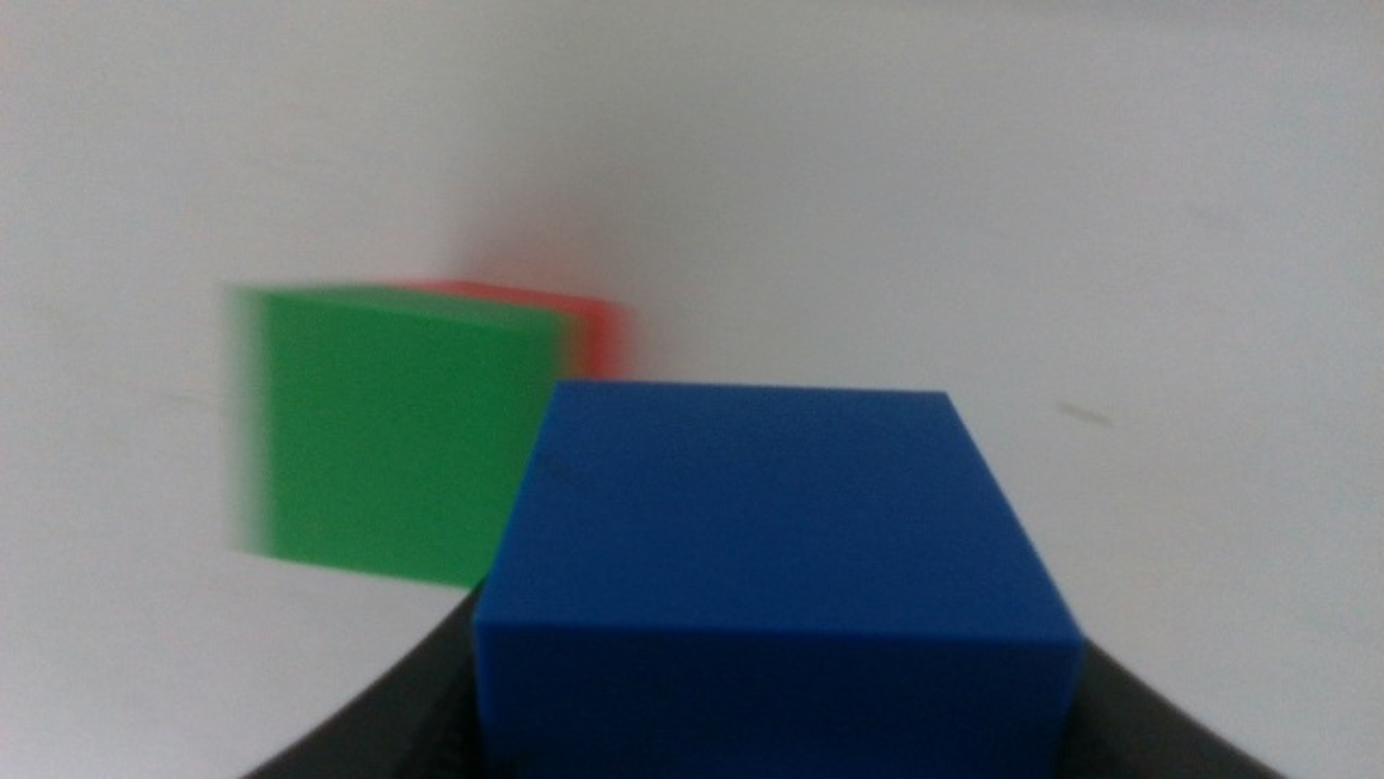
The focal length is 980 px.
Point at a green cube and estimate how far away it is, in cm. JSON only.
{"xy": [401, 377], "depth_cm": 17.8}
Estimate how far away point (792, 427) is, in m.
0.125
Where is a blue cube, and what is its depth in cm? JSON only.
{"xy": [770, 609], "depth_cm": 8.7}
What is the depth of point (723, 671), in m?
0.085
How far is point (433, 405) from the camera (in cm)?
17.9
